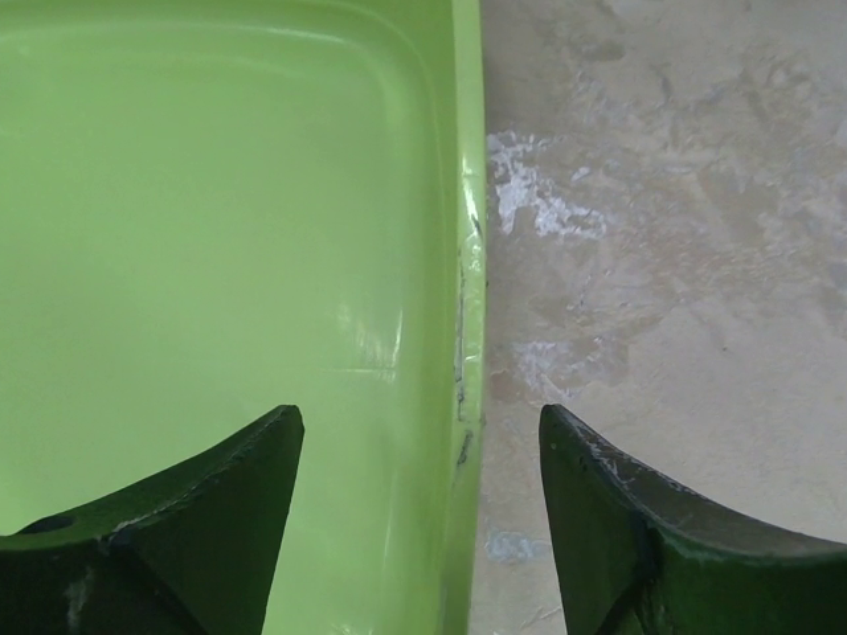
In camera coordinates, the green container at pixel x=147, y=238 has a depth of 246 mm.
I need to move sideways to line up with the green container at pixel x=147, y=238, and the move is 125 mm left.
